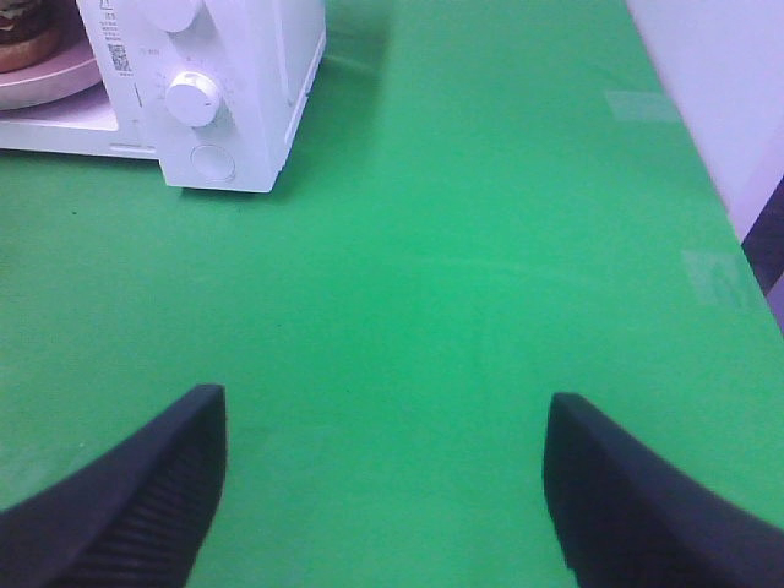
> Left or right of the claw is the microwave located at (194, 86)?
Left
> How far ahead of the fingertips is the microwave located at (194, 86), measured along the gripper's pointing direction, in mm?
About 357 mm
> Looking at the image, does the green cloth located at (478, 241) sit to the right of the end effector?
Yes
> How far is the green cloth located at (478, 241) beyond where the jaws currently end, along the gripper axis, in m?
About 0.389 m
